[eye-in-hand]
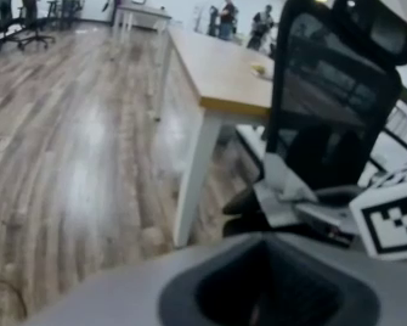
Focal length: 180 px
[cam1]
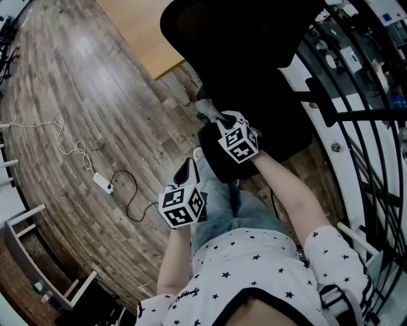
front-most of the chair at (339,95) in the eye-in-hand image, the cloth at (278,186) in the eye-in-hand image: cloth
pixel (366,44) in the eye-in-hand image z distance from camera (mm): 267
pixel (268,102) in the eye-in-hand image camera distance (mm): 404
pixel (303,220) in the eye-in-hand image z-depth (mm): 229
